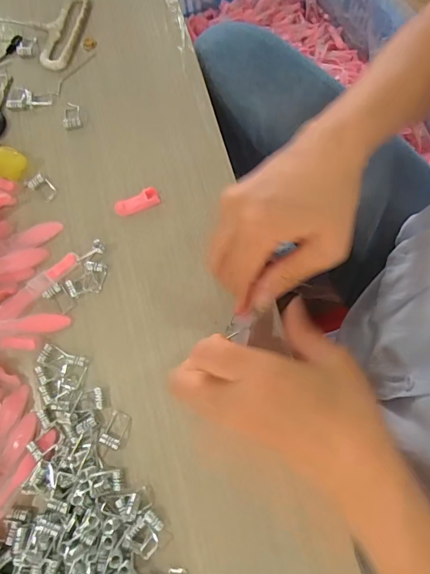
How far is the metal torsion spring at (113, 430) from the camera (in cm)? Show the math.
Opposite edges: (123, 412), (108, 448)
Actual size ≈ 2.6 cm
Size in pixels = √((123 − 108)² + (448 − 412)²) = 39 px
Focal length ≈ 410 px
Depth = focal length × actual size ÷ size in pixels = 410 × 2.6 ÷ 39 = 27.3 cm
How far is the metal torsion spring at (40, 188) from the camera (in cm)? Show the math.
Opposite edges: (28, 179), (56, 195)
Actual size ≈ 2.6 cm
Size in pixels = √((56 − 28)² + (195 − 179)²) = 32 px
Depth = focal length × actual size ÷ size in pixels = 410 × 2.6 ÷ 32 = 33.3 cm
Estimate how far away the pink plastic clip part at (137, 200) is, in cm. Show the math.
Opposite edges: (115, 212), (158, 193)
Actual size ≈ 3.7 cm
Size in pixels = √((158 − 115)² + (212 − 193)²) = 47 px
Depth = focal length × actual size ÷ size in pixels = 410 × 3.7 ÷ 47 = 32.3 cm
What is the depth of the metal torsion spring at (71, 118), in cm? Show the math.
Opposite edges: (69, 102), (69, 131)
Actual size ≈ 2.4 cm
Size in pixels = 131 − 102 = 29 px
Depth = focal length × actual size ÷ size in pixels = 410 × 2.4 ÷ 29 = 33.9 cm
